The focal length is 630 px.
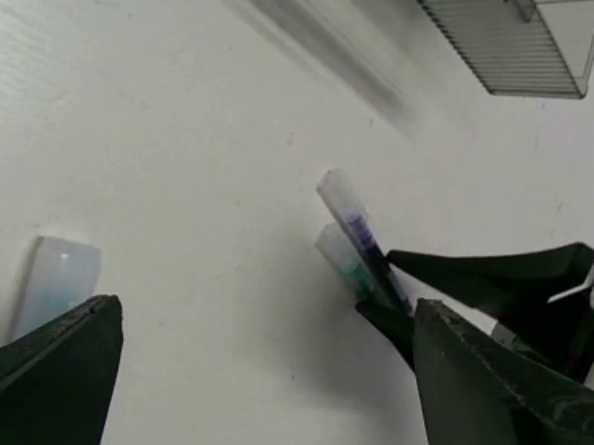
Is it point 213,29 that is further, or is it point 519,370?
point 213,29

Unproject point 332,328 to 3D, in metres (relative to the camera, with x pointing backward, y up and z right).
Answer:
(-0.362, -0.062, 0.020)

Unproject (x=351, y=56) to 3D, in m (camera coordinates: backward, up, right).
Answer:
(-0.340, 0.089, 0.029)

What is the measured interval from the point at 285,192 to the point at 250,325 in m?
0.068

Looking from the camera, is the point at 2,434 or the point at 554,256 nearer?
the point at 2,434

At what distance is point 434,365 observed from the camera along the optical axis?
0.127 m

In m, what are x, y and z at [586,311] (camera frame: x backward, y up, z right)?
(-0.287, -0.041, 0.133)

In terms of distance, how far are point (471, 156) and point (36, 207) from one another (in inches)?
13.23

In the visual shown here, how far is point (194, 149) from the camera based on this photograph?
267 mm

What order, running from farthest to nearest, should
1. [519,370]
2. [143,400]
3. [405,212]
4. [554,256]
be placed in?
[405,212]
[554,256]
[143,400]
[519,370]

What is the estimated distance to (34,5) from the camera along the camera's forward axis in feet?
0.679

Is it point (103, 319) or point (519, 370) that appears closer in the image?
point (519, 370)

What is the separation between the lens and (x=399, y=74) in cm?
37.9

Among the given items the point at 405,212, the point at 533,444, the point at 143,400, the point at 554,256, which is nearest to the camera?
the point at 533,444

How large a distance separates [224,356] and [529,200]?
0.375m

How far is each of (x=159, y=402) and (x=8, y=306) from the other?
3.37 inches

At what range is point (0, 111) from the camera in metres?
0.203

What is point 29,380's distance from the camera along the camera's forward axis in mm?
97

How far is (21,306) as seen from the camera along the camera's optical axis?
0.216 metres

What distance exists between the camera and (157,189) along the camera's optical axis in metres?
0.255

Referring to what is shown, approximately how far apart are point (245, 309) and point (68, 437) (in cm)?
19.2

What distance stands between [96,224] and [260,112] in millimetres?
97

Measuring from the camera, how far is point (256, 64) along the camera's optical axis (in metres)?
0.287
